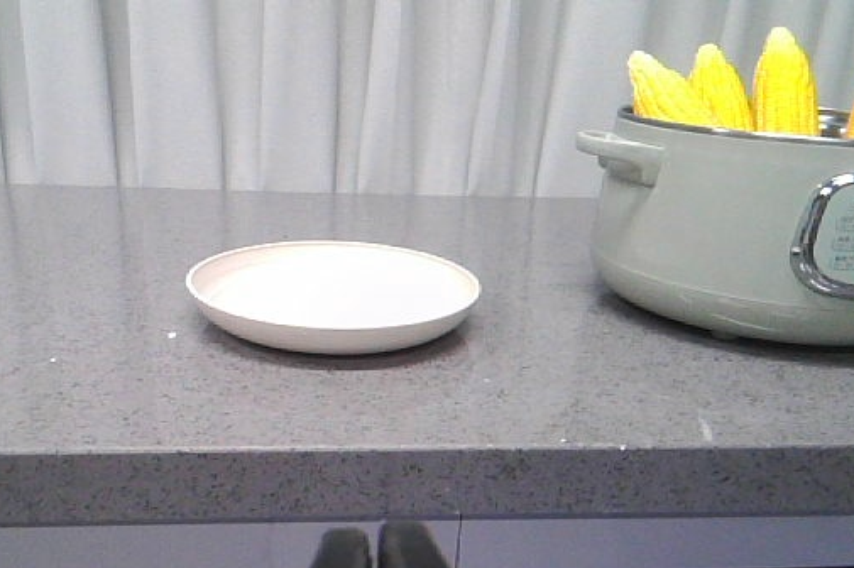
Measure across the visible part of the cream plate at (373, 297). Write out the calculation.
True span ≈ 19.1 cm
Edges: (195, 297), (476, 297)
Apparent span = 476 − 195 = 281 px
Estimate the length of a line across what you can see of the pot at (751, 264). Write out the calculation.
True span ≈ 12.5 cm
Edges: (751, 336), (753, 133)
Apparent span = √((753 − 751)² + (336 − 133)²) = 203 px
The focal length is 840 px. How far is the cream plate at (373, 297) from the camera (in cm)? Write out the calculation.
Depth = focal length × true span ÷ apparent span = 840 × 19.1 ÷ 281 = 57.1 cm
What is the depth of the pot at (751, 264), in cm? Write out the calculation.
Depth = focal length × true span ÷ apparent span = 840 × 12.5 ÷ 203 = 51.7 cm
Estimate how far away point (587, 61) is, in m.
0.97
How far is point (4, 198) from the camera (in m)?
0.90
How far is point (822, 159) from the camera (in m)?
0.49
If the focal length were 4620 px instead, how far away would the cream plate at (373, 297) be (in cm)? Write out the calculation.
Depth = focal length × true span ÷ apparent span = 4620 × 19.1 ÷ 281 = 314.0 cm
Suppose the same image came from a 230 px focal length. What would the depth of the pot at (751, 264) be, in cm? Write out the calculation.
Depth = focal length × true span ÷ apparent span = 230 × 12.5 ÷ 203 = 14.2 cm
